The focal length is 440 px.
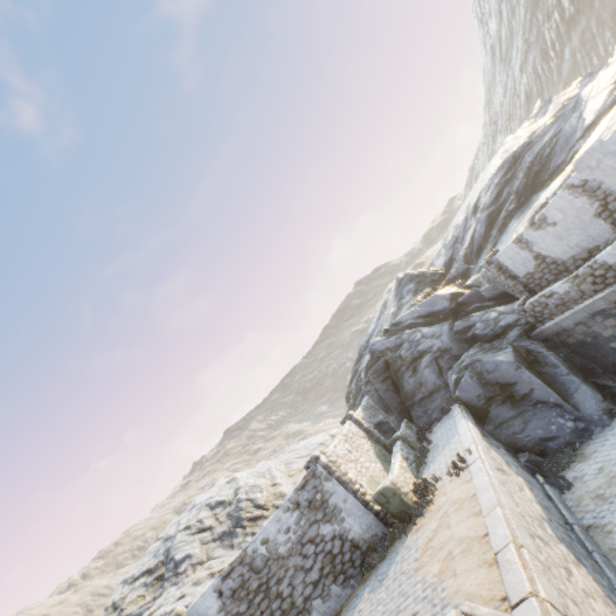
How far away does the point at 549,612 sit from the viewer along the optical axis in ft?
17.6

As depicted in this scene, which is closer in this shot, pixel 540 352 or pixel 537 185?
pixel 540 352

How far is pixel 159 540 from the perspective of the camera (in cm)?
2310

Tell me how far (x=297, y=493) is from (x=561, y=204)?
11.9 meters

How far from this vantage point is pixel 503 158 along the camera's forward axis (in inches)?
1245

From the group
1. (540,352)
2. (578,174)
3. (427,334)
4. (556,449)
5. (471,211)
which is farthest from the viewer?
(471,211)

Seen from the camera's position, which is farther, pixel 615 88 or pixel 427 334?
pixel 615 88

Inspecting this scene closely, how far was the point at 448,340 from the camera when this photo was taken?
1994 cm

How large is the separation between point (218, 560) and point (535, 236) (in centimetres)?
1702

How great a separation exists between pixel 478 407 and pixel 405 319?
6.16 meters

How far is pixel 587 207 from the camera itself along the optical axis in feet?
47.1

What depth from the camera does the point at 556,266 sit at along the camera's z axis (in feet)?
55.1

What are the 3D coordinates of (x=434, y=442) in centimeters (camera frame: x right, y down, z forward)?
(488, 541, 1744)

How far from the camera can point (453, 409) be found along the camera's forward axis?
18.6m

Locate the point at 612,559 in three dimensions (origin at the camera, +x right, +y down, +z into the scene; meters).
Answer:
(6.94, 5.86, 10.39)

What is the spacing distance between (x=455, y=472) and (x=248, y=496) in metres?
11.7

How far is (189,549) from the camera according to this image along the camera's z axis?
59.2 feet

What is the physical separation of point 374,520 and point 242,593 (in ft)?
14.0

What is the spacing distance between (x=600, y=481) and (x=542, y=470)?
123 inches

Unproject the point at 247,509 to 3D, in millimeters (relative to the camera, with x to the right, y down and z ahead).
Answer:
(-2847, 9382, 19101)

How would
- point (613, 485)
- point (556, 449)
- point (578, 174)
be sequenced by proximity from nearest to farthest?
point (613, 485) → point (578, 174) → point (556, 449)

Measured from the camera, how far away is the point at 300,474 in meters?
22.5

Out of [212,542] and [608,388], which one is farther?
[212,542]
